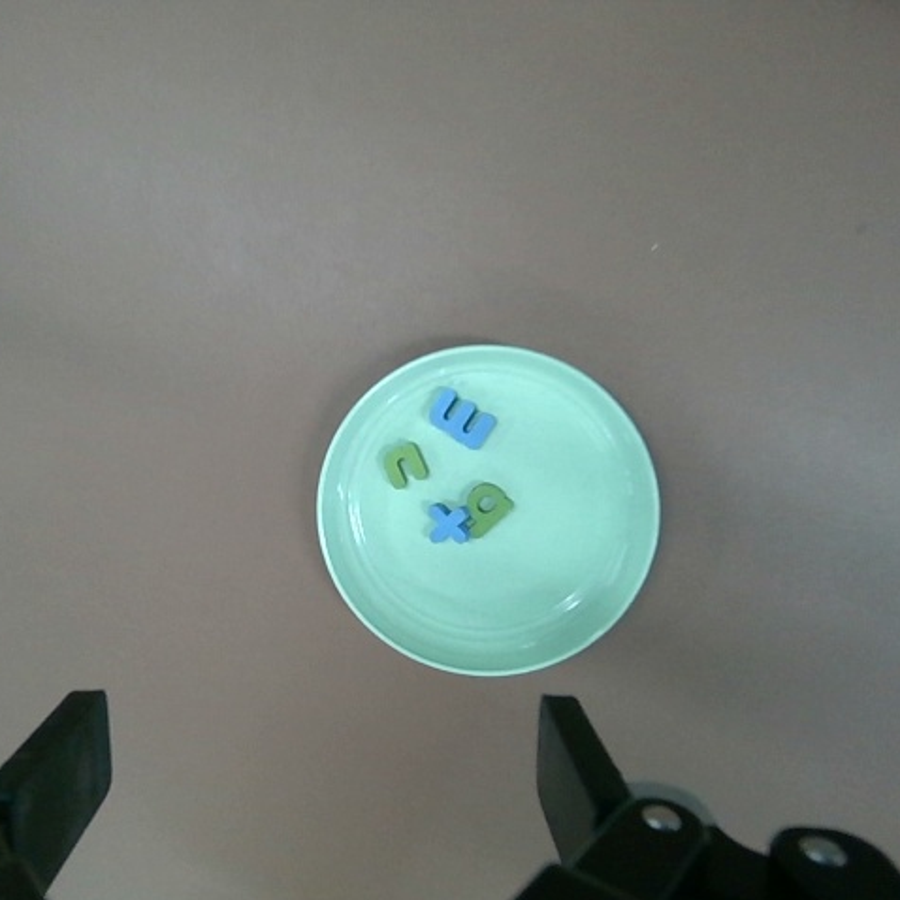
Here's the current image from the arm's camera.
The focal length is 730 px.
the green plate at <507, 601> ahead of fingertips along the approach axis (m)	0.291
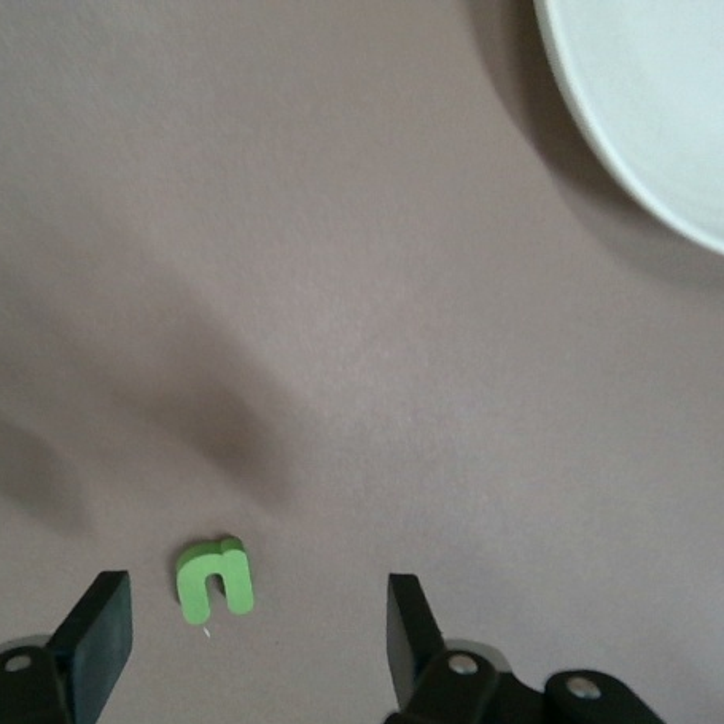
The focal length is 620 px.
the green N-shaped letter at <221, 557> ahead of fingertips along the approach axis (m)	0.032
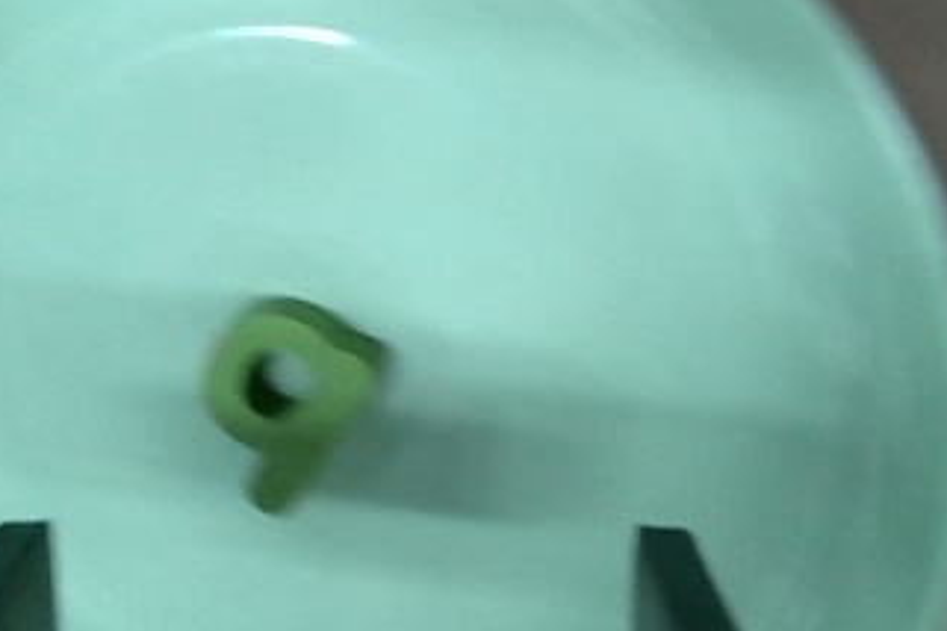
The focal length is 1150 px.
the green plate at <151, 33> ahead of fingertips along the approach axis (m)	0.015
